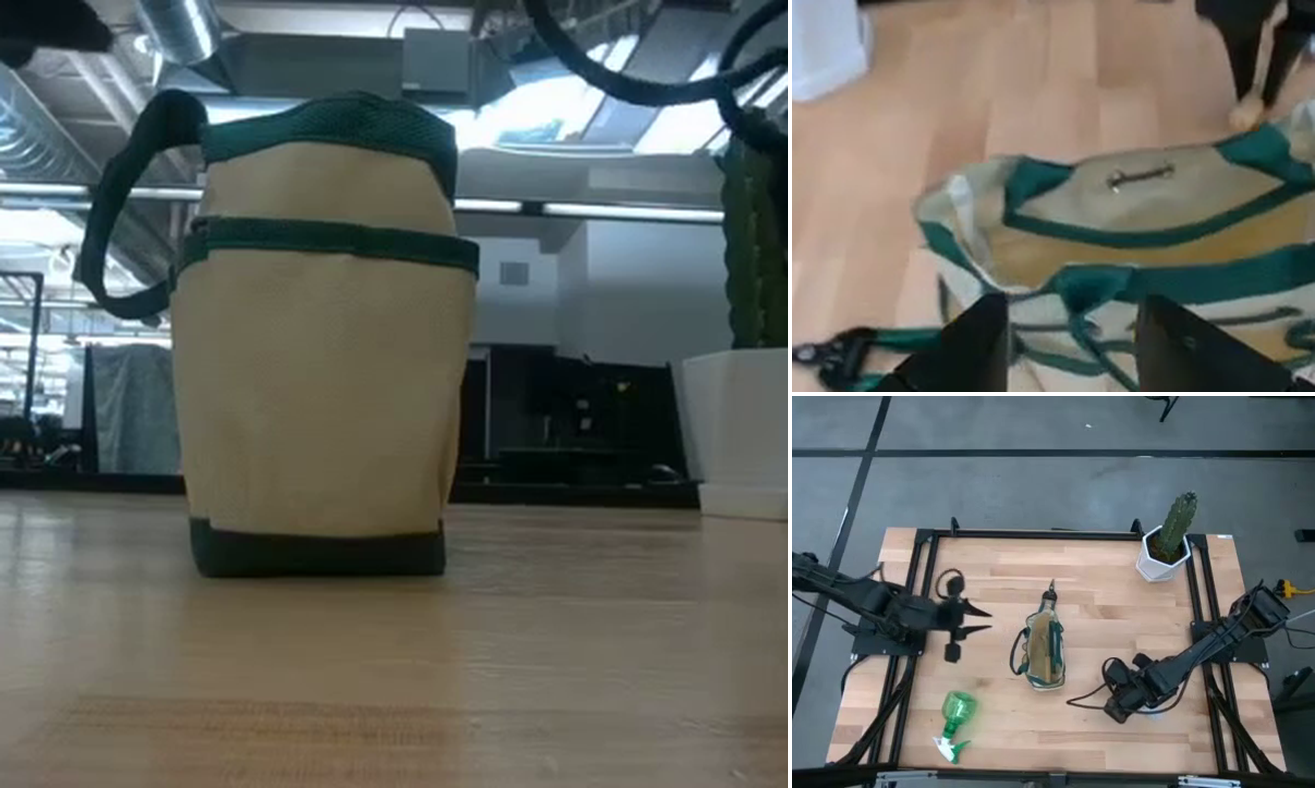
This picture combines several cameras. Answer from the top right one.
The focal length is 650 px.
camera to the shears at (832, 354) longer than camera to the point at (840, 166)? no
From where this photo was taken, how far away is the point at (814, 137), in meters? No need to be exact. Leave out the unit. 0.58
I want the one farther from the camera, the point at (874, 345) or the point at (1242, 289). point at (874, 345)
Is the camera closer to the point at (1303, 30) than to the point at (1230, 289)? no
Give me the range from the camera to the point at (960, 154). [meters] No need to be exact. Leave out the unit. 0.54
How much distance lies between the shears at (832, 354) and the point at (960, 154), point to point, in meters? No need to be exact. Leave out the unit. 0.20
